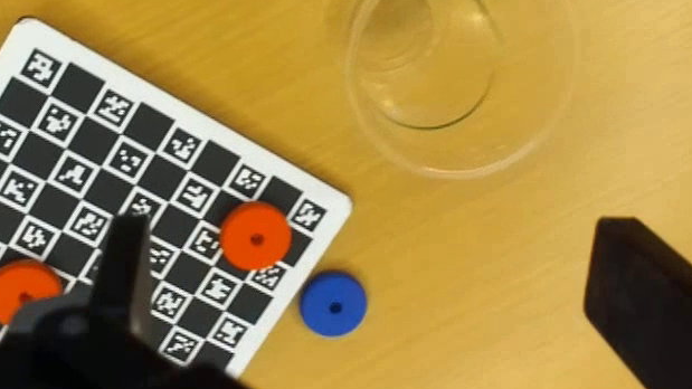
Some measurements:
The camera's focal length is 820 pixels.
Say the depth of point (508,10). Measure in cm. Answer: Roughly 43.9cm.
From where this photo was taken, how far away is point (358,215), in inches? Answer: Roughly 18.1in.
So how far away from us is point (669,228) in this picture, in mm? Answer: Roughly 508mm.
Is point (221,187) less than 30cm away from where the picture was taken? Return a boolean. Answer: False
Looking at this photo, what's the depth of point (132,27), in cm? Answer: Roughly 39.4cm.
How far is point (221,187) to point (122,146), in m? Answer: Roughly 0.056m.
